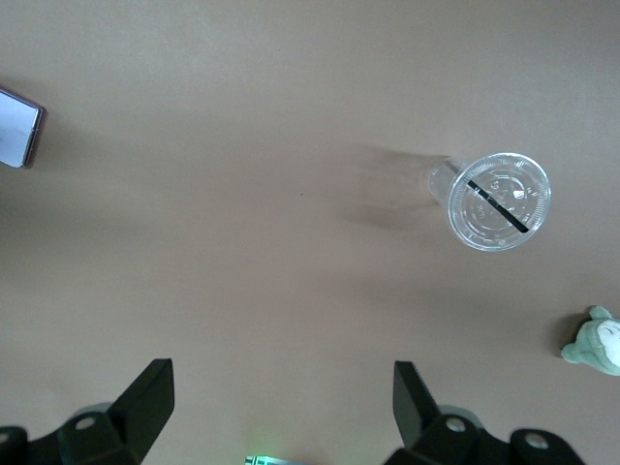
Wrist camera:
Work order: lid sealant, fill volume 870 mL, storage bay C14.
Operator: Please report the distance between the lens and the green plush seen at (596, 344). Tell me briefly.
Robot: The depth is 51.3 cm.
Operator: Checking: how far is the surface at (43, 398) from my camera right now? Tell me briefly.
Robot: Estimated at 61.1 cm.
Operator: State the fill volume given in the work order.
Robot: The fill volume is 870 mL.
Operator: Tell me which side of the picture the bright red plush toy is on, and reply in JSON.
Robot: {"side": "right", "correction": "the plush toy is pale mint green, not bright red"}
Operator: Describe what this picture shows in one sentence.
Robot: Two black gripper fingers reach over a plain pale surface holding a clear plastic cup with a dark straw-like stick in it, a small mint-green plush toy, and partly visible items at the left and bottom edges.
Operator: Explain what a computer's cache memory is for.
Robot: Cache memory keeps frequently used data close to the processor so it can be reached faster than from main memory.
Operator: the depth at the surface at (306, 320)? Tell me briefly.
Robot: Close to 56.2 cm.
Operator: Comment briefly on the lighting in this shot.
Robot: Dim and soft, with blurry shadows.
